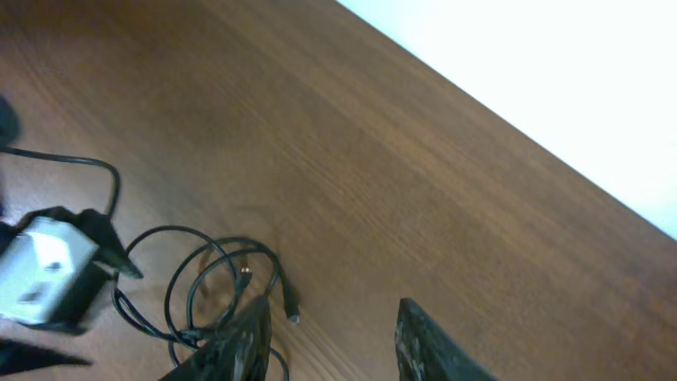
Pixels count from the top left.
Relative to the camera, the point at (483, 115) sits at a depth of 50 cm.
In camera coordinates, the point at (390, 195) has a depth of 46 cm.
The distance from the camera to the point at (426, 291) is 42 cm.
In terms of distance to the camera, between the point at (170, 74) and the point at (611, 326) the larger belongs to the point at (170, 74).
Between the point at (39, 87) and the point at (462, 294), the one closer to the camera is the point at (462, 294).
